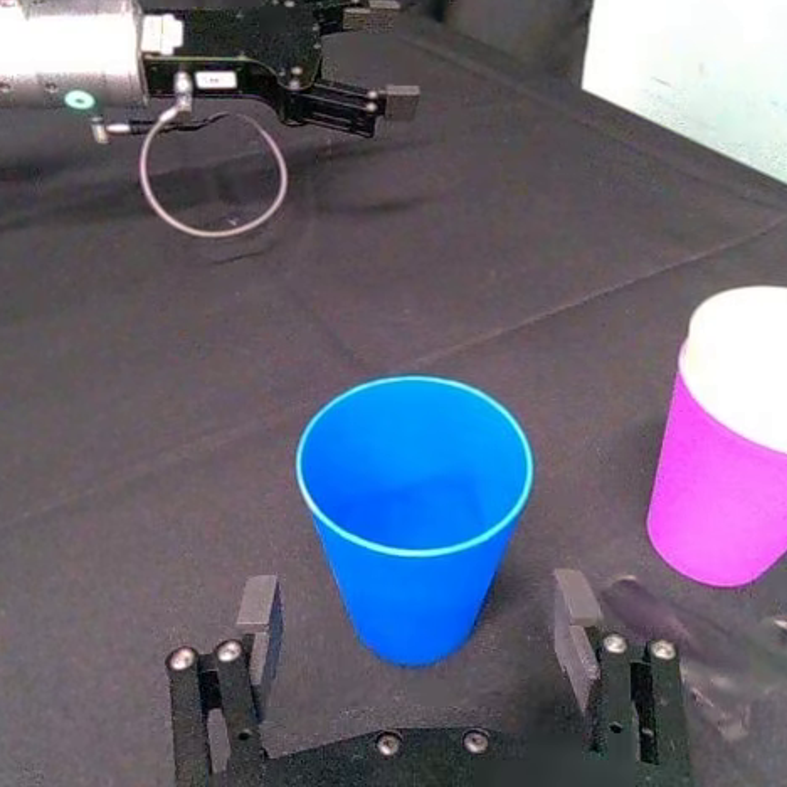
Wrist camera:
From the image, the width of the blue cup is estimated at 59 millimeters.
